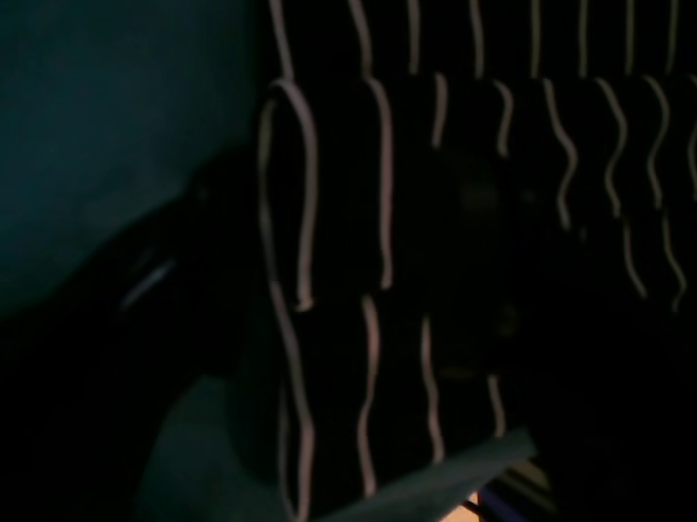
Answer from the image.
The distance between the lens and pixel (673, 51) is twenty-two centimetres.
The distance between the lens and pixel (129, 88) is fourteen centimetres.
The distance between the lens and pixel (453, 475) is twenty centimetres.
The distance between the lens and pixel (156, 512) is fifteen centimetres.
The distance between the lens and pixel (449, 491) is twenty centimetres.
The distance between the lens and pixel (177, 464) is fifteen centimetres.
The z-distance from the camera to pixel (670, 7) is twenty-one centimetres.
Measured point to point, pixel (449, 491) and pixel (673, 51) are twenty centimetres apart.
